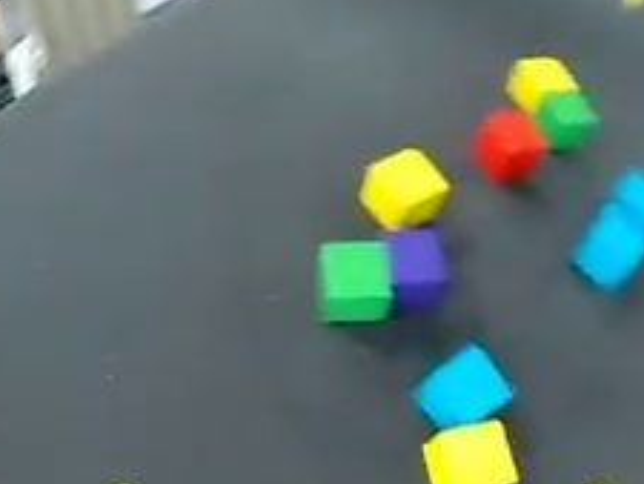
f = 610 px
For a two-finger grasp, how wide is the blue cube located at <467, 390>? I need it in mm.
The blue cube located at <467, 390>: about 39 millimetres.
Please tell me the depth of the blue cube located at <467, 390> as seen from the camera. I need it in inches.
Roughly 10.8 inches.
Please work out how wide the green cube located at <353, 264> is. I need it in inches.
Somewhere near 1.3 inches.
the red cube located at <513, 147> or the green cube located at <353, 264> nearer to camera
Should be the green cube.
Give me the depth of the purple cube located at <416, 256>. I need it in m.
The purple cube located at <416, 256> sits about 0.301 metres away.
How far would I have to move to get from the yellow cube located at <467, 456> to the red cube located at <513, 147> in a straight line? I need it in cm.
Somewhere around 18.8 centimetres.
